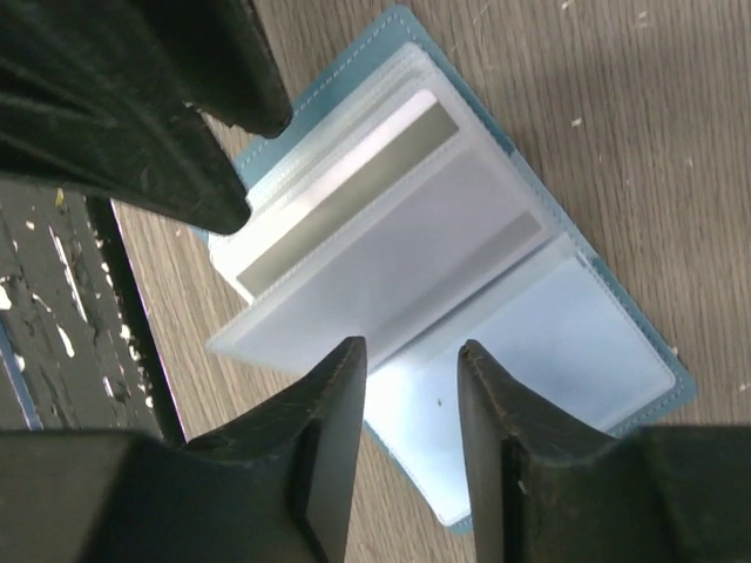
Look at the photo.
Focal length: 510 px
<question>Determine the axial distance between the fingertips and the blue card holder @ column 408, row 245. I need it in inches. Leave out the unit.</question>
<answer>1.1</answer>
